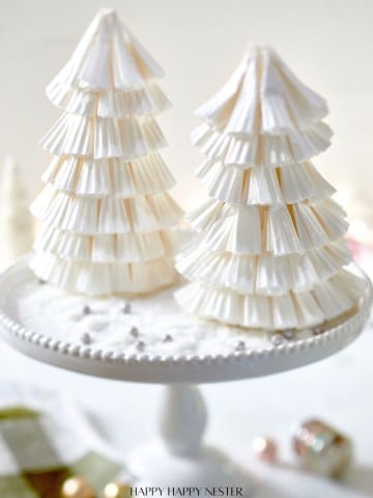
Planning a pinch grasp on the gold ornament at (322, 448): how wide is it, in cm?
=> 5.0 cm.
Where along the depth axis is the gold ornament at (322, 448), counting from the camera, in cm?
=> 100.7 cm.
